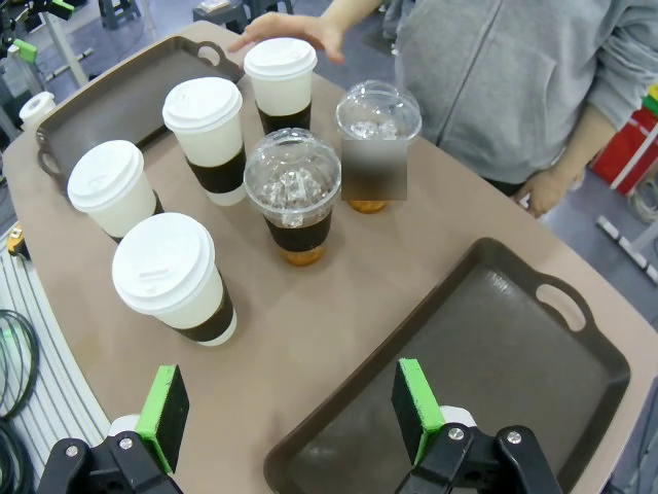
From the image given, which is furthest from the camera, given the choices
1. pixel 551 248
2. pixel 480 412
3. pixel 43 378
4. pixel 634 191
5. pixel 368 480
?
pixel 634 191

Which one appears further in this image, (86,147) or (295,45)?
(86,147)

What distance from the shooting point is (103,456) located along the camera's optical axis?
0.248ft

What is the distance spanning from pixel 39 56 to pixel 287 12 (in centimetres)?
260.8

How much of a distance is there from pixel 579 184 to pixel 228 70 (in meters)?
1.813

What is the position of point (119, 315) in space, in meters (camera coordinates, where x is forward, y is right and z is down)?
(0.421, -0.268, 0.076)

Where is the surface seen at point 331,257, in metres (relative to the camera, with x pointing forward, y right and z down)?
(0.460, 0.003, 0.002)

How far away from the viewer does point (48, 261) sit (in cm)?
45.7

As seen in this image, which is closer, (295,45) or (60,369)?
(295,45)

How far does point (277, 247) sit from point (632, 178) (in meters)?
2.180

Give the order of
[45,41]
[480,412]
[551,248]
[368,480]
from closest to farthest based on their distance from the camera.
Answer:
[368,480]
[480,412]
[551,248]
[45,41]

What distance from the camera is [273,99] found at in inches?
17.00

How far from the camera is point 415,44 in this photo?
0.508m

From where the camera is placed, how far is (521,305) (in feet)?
1.393

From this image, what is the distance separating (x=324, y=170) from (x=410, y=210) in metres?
0.213

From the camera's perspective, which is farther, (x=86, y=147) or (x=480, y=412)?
(x=86, y=147)

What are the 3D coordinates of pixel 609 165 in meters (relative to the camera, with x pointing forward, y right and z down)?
(1.663, 1.604, -0.520)

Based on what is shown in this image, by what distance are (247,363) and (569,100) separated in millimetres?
584

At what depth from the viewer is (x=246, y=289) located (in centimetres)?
44.0

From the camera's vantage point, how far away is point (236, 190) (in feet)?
1.576

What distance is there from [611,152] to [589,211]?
40.4 cm

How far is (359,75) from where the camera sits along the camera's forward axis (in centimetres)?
199.4

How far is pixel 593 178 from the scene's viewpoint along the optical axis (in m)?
1.728
